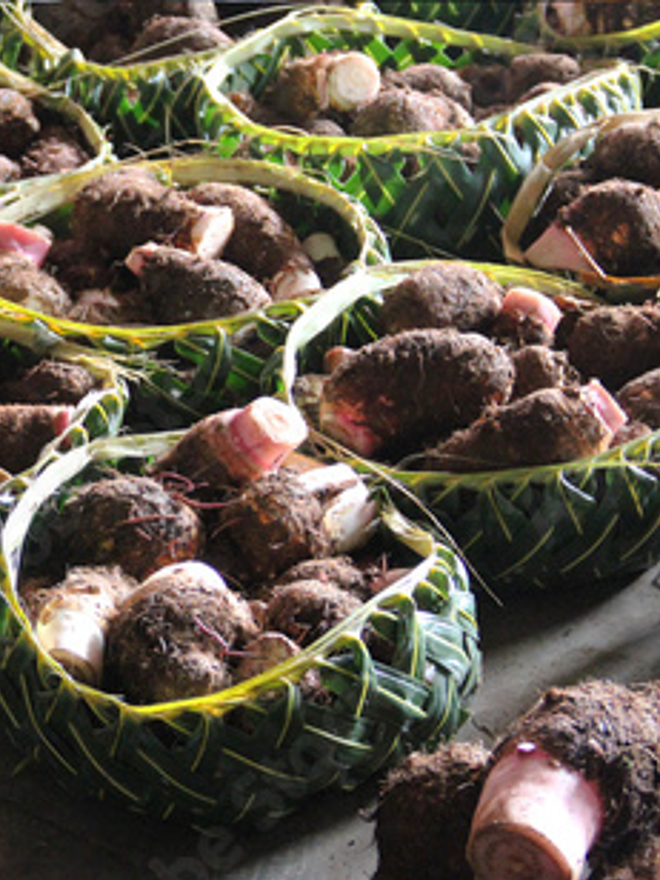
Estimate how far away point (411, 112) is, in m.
3.270
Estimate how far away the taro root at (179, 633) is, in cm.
203.1
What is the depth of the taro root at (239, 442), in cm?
233.0
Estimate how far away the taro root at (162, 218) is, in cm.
293.0
